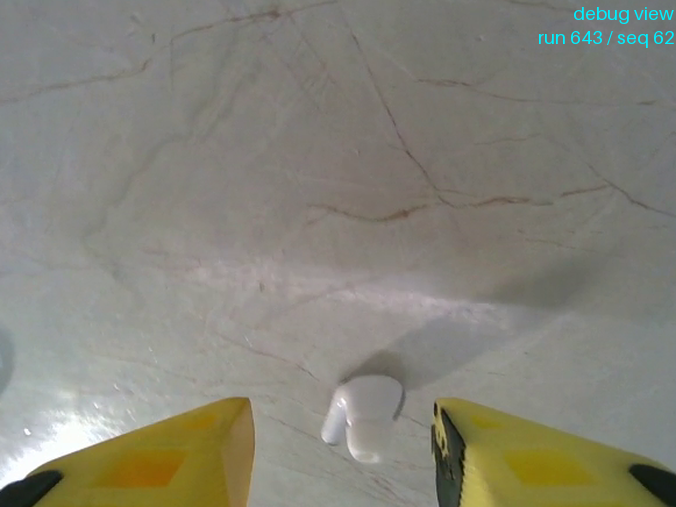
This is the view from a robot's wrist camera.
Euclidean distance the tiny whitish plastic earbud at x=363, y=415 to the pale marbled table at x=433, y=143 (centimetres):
7.5
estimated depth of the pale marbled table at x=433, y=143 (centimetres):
10.4
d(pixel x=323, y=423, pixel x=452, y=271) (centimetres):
6.6
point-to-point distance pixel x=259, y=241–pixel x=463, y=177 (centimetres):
5.5
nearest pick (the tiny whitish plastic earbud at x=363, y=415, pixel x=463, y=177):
pixel x=463, y=177
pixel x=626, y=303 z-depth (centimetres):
10.8
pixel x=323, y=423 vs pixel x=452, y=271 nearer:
pixel x=452, y=271
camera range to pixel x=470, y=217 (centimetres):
10.9
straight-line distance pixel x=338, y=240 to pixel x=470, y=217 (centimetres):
3.3
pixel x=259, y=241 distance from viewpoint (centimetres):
12.4
